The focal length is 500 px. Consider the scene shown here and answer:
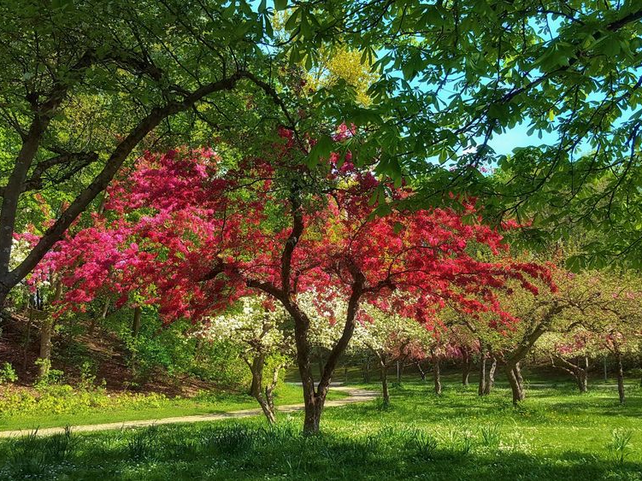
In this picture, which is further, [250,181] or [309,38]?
[250,181]

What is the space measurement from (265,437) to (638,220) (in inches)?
251

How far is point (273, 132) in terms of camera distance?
268 inches

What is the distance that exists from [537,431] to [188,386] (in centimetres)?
1891

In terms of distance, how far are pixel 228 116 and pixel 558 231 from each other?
15.5 ft

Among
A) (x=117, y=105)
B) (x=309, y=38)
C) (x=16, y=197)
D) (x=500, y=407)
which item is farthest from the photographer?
(x=500, y=407)

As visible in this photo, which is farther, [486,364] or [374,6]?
[486,364]

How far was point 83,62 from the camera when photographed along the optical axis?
6.23 meters

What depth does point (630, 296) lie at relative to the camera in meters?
15.4

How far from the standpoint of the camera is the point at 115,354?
1103 inches

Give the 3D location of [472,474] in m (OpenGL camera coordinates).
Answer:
(1.80, -2.79, -5.97)

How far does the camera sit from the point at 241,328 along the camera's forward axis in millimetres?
15403

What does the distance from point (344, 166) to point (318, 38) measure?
4.45 metres

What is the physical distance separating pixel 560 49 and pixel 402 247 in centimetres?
633

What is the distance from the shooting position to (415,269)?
9176 millimetres

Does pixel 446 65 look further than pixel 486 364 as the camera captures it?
No

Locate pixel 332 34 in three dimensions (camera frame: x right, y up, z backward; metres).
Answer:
(0.09, 1.76, -4.27)

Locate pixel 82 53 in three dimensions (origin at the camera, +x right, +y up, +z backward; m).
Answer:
(-3.21, 2.52, -6.70)

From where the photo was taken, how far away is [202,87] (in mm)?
6526

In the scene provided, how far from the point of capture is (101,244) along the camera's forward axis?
13.3 meters

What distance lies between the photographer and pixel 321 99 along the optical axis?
5254 millimetres

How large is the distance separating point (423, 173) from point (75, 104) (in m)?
7.17

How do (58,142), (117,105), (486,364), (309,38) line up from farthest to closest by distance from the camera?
1. (486,364)
2. (58,142)
3. (117,105)
4. (309,38)
